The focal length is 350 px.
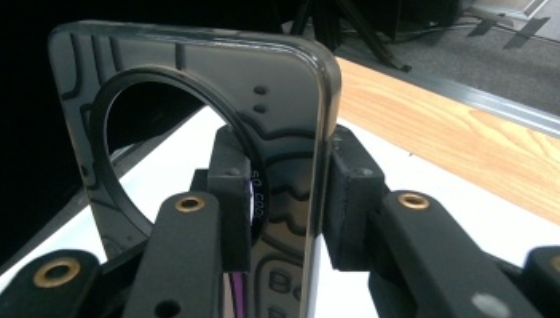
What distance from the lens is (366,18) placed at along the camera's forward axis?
1.355 meters

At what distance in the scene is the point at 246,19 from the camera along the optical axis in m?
1.311

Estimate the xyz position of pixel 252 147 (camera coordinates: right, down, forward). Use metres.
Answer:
(-0.007, -0.003, 0.087)

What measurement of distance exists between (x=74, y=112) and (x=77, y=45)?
0.071ft

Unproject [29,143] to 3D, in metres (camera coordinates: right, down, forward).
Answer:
(-0.736, -0.047, 0.961)

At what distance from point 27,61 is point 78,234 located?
2.739ft

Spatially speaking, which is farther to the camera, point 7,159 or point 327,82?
point 7,159

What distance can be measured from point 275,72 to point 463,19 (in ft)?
5.528

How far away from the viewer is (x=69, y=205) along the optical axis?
118.9 cm

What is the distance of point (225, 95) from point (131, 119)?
1165 mm

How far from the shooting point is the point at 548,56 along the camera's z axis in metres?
1.268

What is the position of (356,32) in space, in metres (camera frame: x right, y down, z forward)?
(0.327, -0.543, 1.517)

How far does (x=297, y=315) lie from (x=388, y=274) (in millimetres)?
41

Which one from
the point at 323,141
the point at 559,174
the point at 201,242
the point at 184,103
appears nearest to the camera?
the point at 201,242

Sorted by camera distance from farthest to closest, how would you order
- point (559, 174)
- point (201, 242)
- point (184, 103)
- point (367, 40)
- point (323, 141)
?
point (367, 40), point (184, 103), point (559, 174), point (323, 141), point (201, 242)

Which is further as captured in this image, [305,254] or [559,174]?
[559,174]

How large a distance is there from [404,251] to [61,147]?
3.958ft

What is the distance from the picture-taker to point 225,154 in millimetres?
87

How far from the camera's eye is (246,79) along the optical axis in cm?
8.1

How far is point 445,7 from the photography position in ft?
4.510

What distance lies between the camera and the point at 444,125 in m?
0.390

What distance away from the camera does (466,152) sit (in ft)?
1.196
